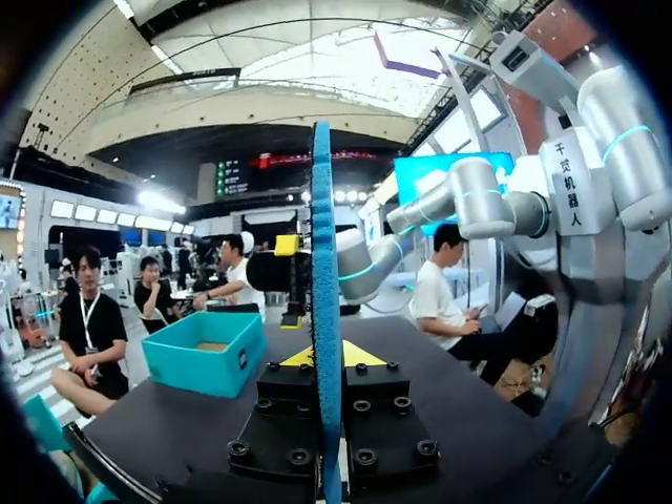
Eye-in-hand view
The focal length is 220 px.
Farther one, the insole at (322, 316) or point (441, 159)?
It would be point (441, 159).
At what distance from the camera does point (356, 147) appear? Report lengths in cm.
Somewhere near 602.8 centimetres.
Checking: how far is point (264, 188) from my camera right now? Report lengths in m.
Looks like 5.847 metres.
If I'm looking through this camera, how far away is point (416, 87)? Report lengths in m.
Around 3.759 metres.
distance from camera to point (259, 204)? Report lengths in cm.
Its depth is about 595.8 centimetres.
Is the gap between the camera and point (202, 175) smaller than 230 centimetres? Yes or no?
no
